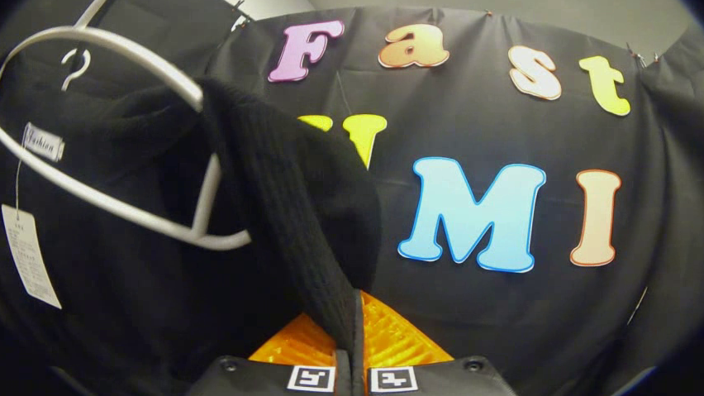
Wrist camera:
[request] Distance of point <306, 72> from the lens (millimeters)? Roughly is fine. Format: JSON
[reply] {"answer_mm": 814}
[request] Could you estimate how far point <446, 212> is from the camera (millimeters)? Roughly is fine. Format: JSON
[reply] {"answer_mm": 602}
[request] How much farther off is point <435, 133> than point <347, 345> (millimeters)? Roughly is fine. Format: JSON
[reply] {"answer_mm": 556}
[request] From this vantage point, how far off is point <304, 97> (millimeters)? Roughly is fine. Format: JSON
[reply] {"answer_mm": 790}
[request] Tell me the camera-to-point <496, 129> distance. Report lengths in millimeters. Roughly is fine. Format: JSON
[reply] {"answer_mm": 599}
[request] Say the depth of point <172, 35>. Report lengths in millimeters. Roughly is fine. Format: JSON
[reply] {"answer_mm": 735}
